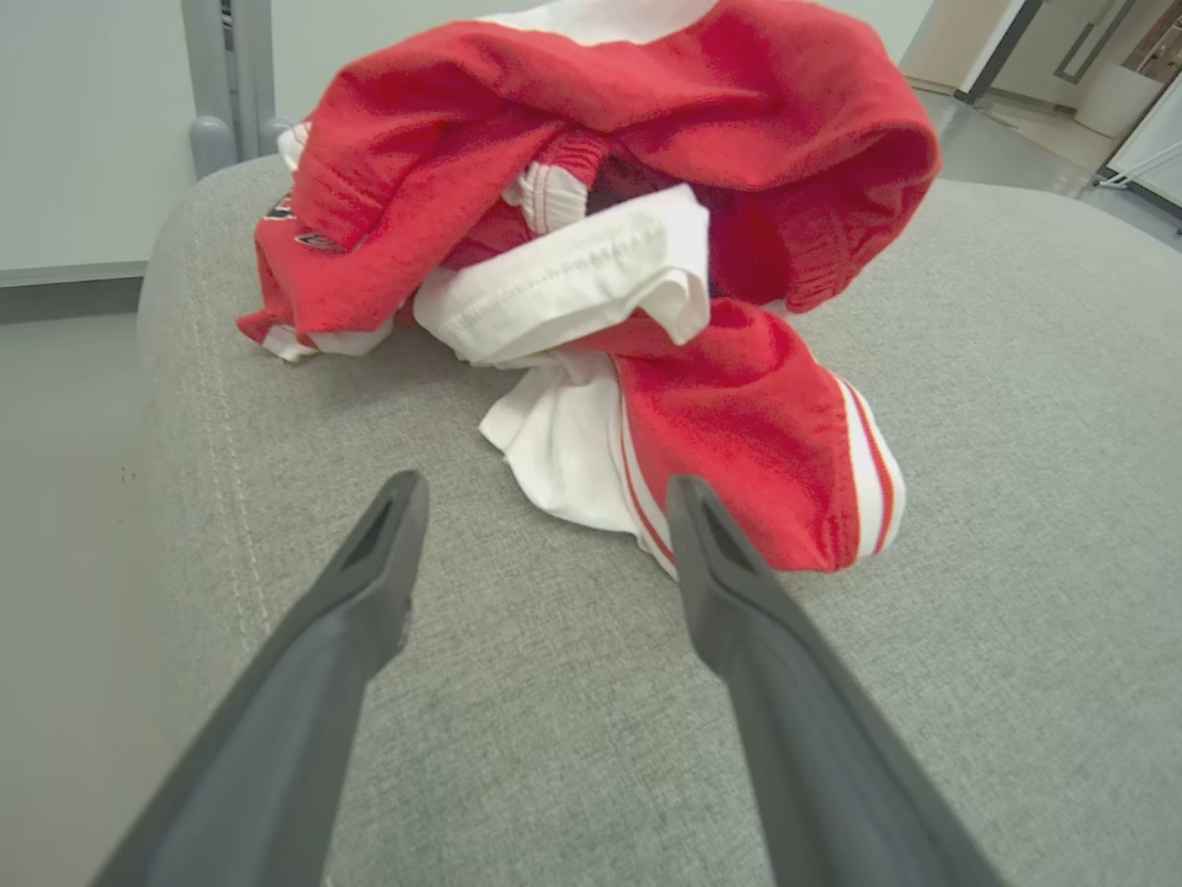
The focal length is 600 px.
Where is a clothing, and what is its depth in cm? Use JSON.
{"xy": [720, 115], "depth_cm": 16.7}
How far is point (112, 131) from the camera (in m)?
0.569
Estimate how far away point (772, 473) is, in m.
0.153
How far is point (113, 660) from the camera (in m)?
0.455
